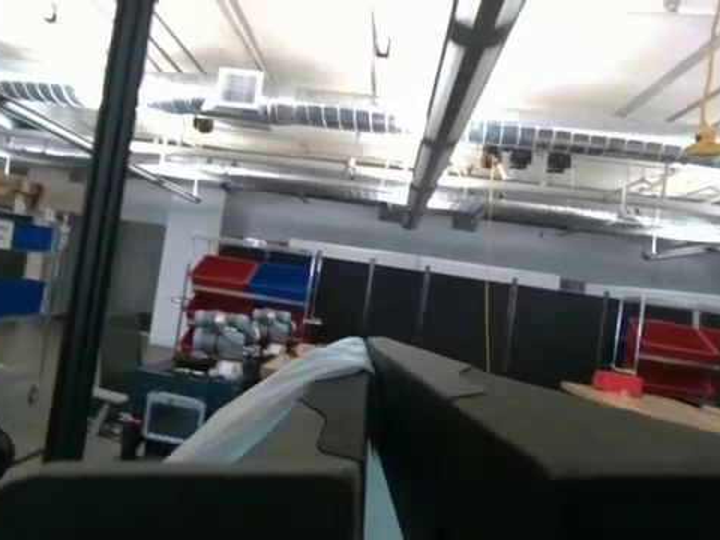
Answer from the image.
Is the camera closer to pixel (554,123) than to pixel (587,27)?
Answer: no
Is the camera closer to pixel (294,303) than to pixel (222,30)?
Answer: no
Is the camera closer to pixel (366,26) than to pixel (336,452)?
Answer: no
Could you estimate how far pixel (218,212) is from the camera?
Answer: around 5.32 m
